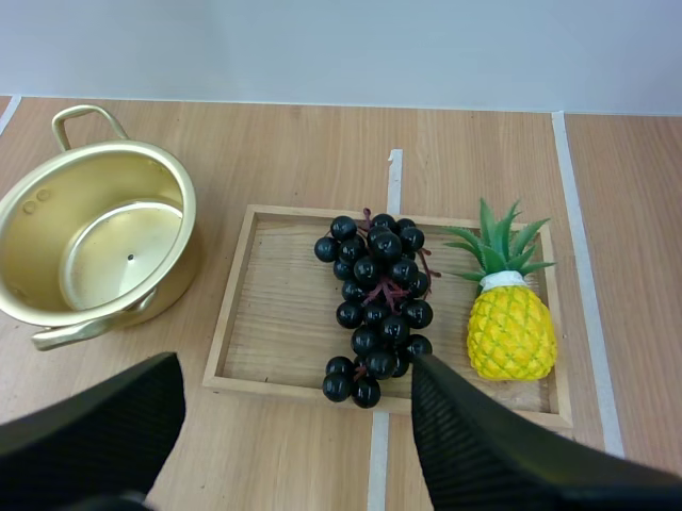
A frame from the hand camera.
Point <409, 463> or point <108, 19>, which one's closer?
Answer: point <409, 463>
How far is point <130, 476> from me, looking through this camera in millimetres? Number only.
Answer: 90
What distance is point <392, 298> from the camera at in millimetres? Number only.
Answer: 308
